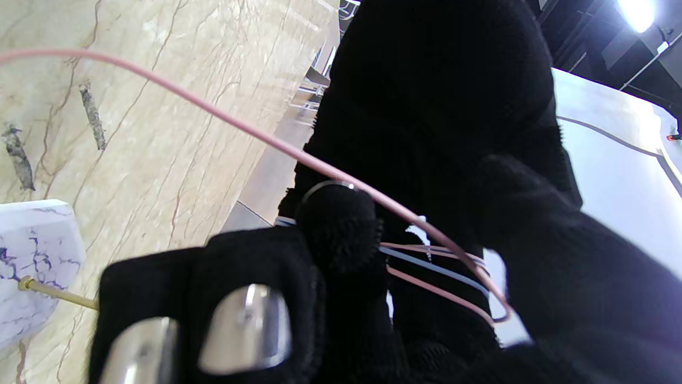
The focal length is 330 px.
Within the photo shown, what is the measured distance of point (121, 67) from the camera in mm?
230

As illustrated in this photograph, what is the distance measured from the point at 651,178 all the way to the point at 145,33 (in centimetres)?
137.2

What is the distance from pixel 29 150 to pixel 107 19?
0.094 m

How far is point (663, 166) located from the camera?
1077mm

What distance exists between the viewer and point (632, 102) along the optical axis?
127.4 cm

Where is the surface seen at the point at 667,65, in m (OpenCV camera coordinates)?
(3.266, -1.269, 3.232)

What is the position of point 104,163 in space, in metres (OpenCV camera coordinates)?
(-0.177, -0.021, 0.246)

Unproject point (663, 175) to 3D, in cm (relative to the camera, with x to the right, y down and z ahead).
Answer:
(104.4, -5.2, 104.3)

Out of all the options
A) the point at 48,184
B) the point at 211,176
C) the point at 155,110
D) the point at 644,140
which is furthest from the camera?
the point at 644,140

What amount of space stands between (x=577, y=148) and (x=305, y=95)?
0.848 metres

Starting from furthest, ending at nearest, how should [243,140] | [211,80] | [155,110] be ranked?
[243,140], [211,80], [155,110]

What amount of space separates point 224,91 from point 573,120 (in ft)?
3.792

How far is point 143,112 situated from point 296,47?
0.443 metres

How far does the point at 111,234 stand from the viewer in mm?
278

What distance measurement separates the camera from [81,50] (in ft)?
0.642

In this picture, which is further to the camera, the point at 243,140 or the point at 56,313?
the point at 243,140

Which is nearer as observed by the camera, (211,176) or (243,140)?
(211,176)

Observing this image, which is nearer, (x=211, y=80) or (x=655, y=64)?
(x=211, y=80)

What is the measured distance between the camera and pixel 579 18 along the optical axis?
355.1 centimetres

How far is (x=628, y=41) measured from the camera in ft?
11.656

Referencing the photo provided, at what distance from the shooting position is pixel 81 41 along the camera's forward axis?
0.198 m

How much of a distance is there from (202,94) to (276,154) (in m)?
0.341

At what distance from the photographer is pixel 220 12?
0.342 metres
